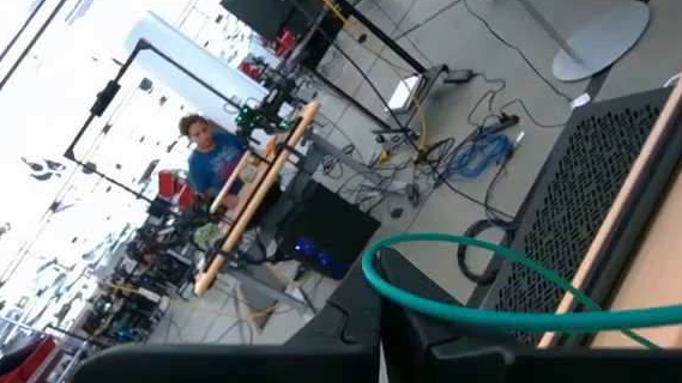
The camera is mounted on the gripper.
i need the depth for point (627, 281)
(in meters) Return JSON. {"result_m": 0.319}
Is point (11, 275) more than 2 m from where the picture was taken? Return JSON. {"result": true}
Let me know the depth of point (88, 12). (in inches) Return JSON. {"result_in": 104.6}
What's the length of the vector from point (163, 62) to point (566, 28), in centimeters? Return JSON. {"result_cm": 241.7}
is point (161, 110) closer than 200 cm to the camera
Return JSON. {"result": false}
